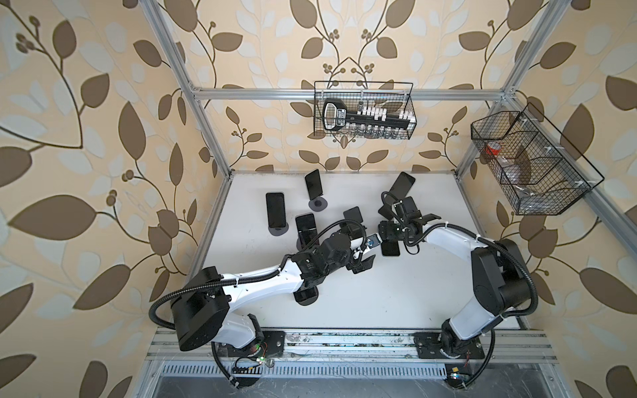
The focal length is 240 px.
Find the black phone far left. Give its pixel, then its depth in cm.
(276, 206), 95.3 cm
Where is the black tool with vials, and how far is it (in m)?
(335, 115), 0.857 m
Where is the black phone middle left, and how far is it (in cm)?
(306, 226), 88.9 cm
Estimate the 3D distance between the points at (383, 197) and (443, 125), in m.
0.526
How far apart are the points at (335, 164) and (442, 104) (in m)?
0.535
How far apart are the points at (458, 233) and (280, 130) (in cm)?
82.1
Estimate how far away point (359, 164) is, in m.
1.232
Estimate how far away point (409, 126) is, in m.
0.861
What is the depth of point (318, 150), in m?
1.163
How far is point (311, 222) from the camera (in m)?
0.902
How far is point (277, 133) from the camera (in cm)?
109.3
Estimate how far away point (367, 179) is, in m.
1.226
